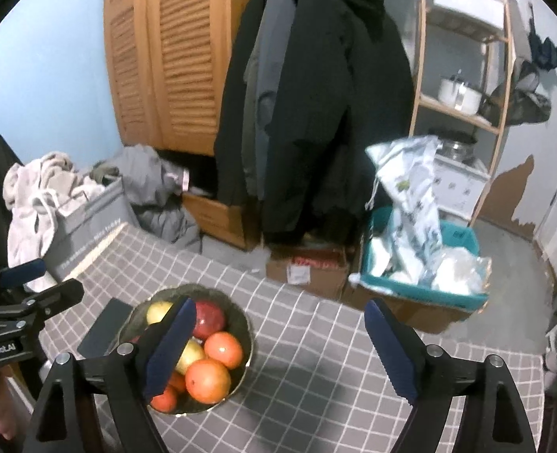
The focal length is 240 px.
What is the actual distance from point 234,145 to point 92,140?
0.845m

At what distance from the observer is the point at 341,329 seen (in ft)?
1.246

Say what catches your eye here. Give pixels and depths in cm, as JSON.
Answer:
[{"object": "bowl", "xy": [248, 336], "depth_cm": 34.0}, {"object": "table", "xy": [330, 375], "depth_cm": 32.2}]

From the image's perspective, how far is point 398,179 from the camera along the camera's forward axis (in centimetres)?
46.8

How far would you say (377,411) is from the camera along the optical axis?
27.3cm

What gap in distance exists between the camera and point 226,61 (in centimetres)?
56.1

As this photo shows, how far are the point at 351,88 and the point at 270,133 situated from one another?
0.220 metres

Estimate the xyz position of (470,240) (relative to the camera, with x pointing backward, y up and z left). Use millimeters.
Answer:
(-574, -36, -587)

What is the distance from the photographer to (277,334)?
1.261 feet

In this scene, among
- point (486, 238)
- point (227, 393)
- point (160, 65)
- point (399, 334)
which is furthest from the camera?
point (486, 238)

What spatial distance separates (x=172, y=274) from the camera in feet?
1.596

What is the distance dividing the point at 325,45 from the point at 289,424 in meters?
0.705

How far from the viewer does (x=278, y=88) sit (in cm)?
48.7

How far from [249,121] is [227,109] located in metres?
0.095

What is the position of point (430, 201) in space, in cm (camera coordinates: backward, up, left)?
(-56.9, 7.2, -41.5)

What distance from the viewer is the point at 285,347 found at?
356 mm

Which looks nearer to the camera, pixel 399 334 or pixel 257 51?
pixel 399 334

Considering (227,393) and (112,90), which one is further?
(112,90)
